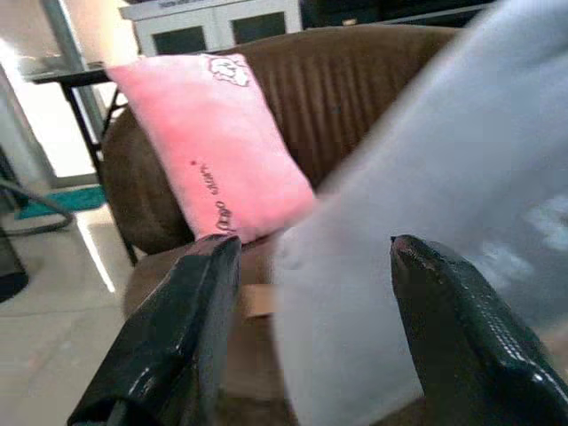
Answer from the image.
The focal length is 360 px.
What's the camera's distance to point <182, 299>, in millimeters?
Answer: Somewhere near 68 millimeters.
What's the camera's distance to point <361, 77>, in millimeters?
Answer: Somewhere near 786 millimeters.
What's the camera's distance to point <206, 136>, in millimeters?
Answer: Somewhere near 606 millimeters.
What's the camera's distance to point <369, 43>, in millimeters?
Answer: Somewhere near 793 millimeters.
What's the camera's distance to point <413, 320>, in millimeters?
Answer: Somewhere near 89 millimeters.
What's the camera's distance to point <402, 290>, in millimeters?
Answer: Somewhere near 96 millimeters.
